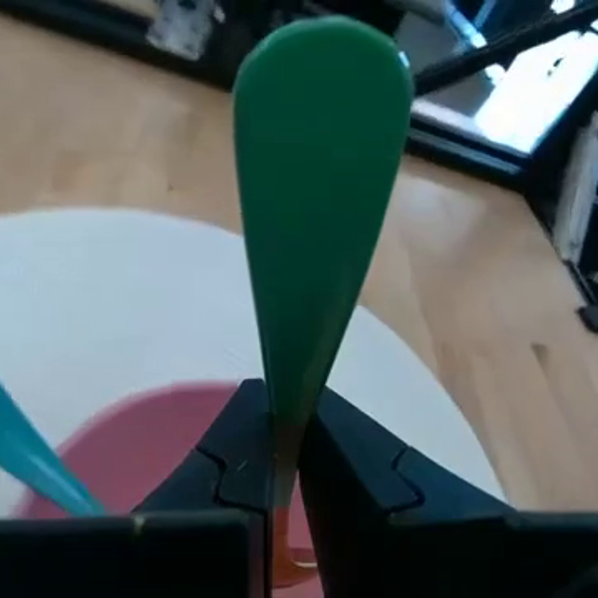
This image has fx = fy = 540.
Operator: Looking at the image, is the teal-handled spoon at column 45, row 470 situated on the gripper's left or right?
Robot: left
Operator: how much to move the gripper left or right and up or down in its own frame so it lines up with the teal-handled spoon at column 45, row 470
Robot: left by 2.4 in, down by 1.6 in
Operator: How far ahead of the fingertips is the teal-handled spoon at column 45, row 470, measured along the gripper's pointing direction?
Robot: about 1.2 in
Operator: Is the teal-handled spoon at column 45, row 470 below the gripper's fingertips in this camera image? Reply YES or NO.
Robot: YES
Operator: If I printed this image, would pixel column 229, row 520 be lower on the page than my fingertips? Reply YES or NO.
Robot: YES
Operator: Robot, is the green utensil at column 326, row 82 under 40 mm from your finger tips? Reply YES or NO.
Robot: NO
